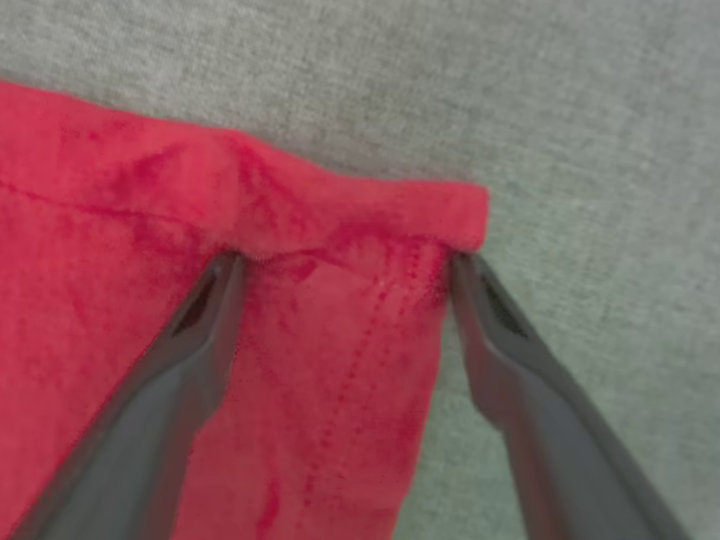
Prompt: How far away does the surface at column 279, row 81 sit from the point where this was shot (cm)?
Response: 8.8 cm.

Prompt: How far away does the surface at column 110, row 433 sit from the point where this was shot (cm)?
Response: 6.6 cm.

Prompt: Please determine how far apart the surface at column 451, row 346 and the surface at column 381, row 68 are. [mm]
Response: 55 mm.

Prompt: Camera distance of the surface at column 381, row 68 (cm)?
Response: 9.1 cm.

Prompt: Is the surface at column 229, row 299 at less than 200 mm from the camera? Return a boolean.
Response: True

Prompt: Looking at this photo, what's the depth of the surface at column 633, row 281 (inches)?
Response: 4.2 in.

